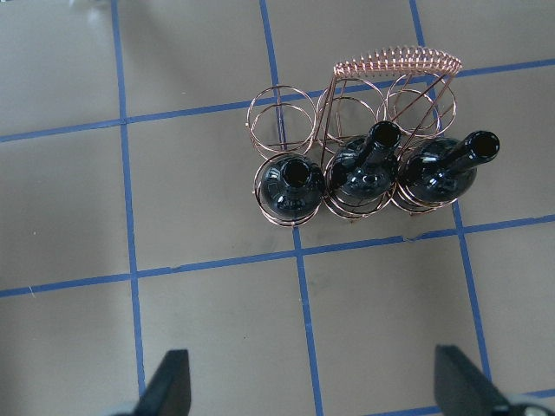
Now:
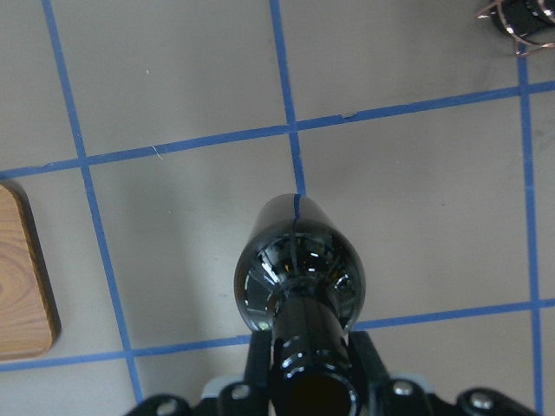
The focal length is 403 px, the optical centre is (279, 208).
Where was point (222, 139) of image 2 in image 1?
[81, 282]
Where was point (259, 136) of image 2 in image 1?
[109, 281]
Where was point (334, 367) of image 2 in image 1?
moved
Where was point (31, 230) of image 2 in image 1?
out of view
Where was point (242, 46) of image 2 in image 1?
[102, 217]
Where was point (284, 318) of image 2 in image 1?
moved
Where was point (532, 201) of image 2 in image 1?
[312, 336]
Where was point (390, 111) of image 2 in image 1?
[205, 265]
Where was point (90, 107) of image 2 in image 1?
out of view
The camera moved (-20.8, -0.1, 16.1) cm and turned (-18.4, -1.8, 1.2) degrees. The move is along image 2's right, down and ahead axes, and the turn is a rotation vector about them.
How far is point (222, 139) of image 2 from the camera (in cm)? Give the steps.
Same point in image 1: (81, 282)
Lens distortion: small
With the camera's turn undone = (81, 282) rotated by (18.4, 1.8, -1.2) degrees = (98, 155)
Shift in x = 98 - 222 = -124 px
Pixels from centre = 98 - 279 = -181 px
Depth = (focal length × move right - pixels from centre × move ahead) / shift = (403 × (-20.8) - (-181) × 16.1) / (-124) = (-8382.4 - (-2914.1)) / (-124) = -5468.3 / (-124) = 44.1 cm
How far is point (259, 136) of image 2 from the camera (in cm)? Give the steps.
Same point in image 1: (109, 281)
Lens distortion: small
With the camera's turn undone = (109, 281) rotated by (18.4, 1.8, -1.2) degrees = (125, 154)
Shift in x = 125 - 259 = -134 px
Pixels from centre = 125 - 279 = -154 px
Depth = (focal length × move right - pixels from centre × move ahead) / shift = (403 × (-20.8) - (-154) × 16.1) / (-134) = (-8382.4 - (-2479.4)) / (-134) = -5903 / (-134) = 44.1 cm
